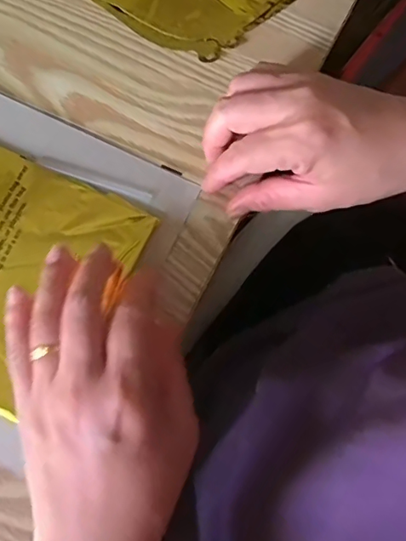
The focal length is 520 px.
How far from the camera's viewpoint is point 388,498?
25.3cm

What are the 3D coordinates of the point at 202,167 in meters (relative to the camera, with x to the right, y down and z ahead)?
(-0.001, -0.068, 0.334)

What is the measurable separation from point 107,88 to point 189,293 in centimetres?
15.1

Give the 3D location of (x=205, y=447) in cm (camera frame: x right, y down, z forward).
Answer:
(-0.1, 12.1, 39.8)

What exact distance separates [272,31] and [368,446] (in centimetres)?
26.6

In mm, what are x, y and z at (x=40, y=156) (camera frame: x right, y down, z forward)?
(-107, -75, 324)

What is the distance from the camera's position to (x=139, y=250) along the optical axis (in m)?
0.32

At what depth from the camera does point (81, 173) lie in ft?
1.07

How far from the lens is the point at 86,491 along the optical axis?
0.23m

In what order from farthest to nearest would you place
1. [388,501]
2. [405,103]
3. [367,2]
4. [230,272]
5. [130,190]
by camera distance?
[367,2]
[230,272]
[130,190]
[405,103]
[388,501]

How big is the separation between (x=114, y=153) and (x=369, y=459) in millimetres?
219

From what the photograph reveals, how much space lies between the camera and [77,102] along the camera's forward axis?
33.7 centimetres

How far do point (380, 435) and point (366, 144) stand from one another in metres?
0.14

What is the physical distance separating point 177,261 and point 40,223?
0.289 feet

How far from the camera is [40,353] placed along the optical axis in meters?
0.26

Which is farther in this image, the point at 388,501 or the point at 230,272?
the point at 230,272

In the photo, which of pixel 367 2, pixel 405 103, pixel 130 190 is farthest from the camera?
pixel 367 2

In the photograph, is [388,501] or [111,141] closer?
[388,501]

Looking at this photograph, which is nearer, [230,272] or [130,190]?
[130,190]

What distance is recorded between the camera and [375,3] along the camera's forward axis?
70.9cm

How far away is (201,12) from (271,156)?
0.15 meters

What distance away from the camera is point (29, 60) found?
13.42 inches

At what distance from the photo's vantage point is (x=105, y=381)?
242 mm
